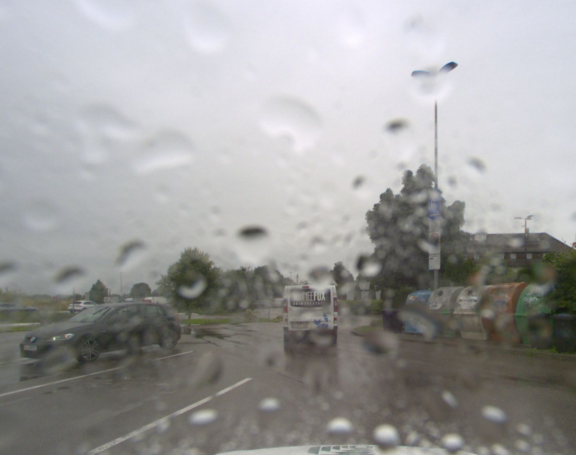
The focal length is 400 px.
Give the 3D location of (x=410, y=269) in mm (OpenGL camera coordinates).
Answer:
(5612, -1865, -17355)

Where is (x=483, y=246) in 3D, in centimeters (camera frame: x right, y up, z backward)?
(3183, -287, -6132)

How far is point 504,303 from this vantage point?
10.4 m

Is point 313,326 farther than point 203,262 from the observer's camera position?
No

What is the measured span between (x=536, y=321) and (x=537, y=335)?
0.34 meters

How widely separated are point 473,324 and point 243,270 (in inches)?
1900

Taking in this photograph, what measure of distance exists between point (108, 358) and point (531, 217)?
42317 millimetres

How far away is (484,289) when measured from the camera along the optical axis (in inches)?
453

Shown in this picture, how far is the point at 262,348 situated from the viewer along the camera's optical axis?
11855 mm

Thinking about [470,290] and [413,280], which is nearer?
[470,290]

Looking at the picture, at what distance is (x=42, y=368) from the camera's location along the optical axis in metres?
9.58

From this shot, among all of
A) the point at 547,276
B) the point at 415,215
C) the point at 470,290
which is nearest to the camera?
the point at 547,276

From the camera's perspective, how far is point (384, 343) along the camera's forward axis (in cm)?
1200

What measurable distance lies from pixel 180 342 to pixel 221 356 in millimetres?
2987

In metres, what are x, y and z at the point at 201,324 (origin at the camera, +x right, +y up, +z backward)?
(-5.38, -6.16, -25.74)

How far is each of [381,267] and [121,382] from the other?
548 inches

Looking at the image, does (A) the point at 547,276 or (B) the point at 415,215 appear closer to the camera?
(A) the point at 547,276

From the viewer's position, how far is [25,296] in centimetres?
6245

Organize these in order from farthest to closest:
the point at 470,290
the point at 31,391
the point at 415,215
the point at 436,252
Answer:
the point at 415,215, the point at 436,252, the point at 470,290, the point at 31,391

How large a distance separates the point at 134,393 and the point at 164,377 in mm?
1230

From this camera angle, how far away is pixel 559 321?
8.20 m

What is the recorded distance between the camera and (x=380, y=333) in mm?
14672

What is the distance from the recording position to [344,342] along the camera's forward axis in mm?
12990
